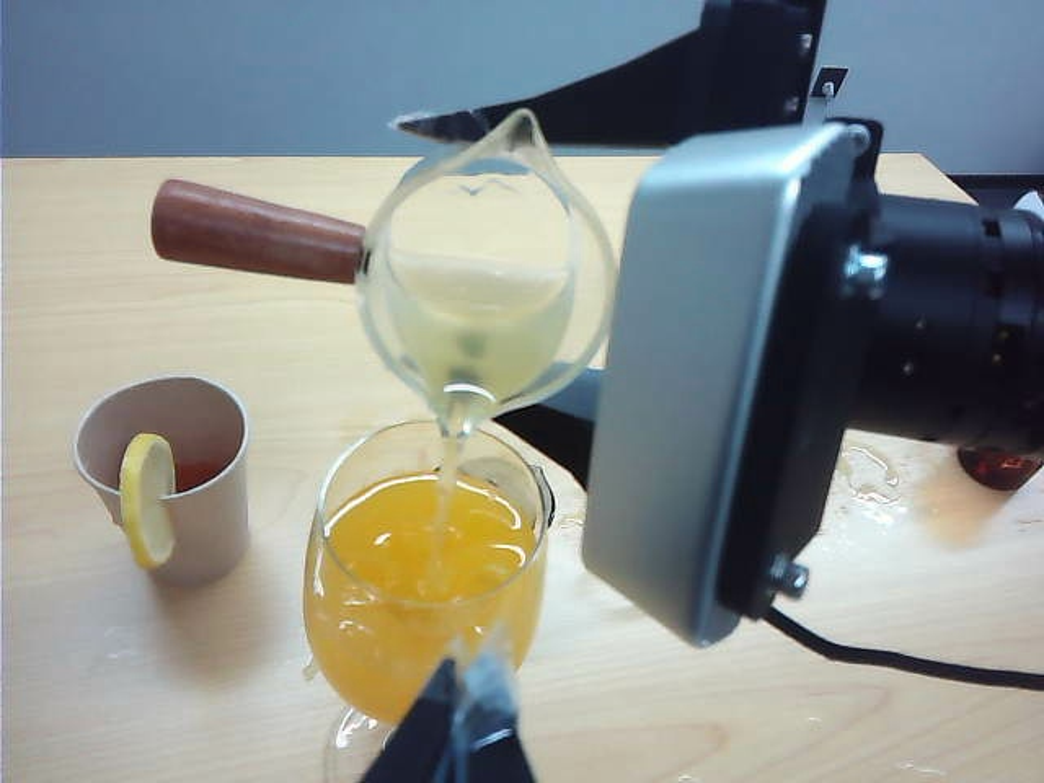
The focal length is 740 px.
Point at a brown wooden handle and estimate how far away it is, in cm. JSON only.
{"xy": [253, 234], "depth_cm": 16.8}
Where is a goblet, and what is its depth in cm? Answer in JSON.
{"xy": [428, 589], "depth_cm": 21.9}
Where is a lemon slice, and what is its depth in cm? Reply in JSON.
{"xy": [149, 503], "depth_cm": 30.6}
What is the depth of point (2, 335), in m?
0.487
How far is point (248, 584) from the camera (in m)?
0.394
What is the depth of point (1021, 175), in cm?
264.4
